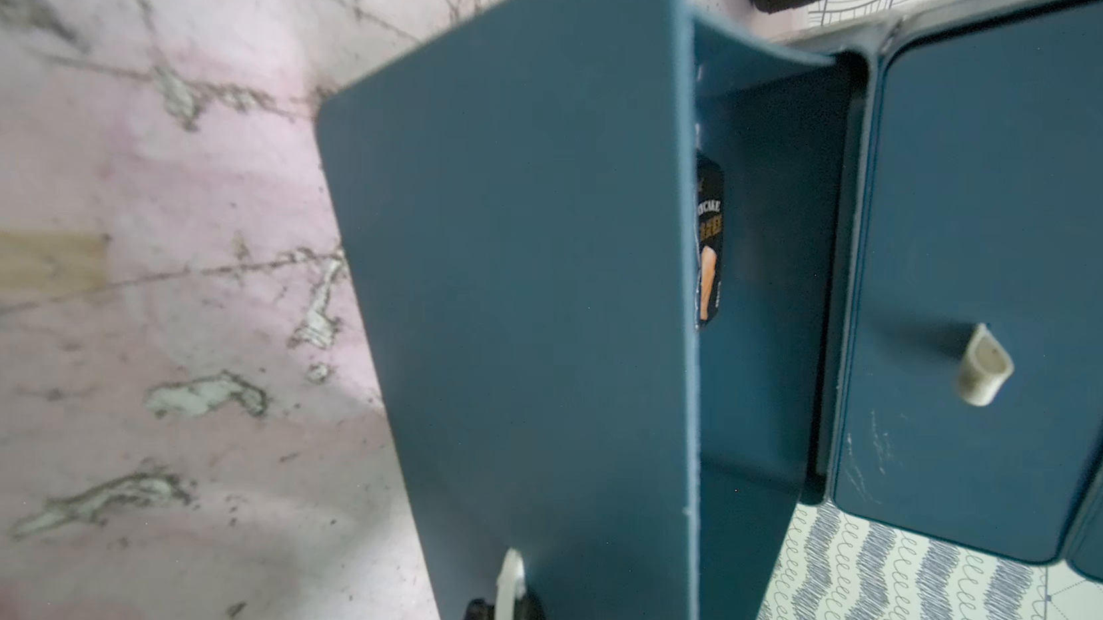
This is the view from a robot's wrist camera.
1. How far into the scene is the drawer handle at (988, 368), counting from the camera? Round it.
15 cm
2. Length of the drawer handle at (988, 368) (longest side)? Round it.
2 cm
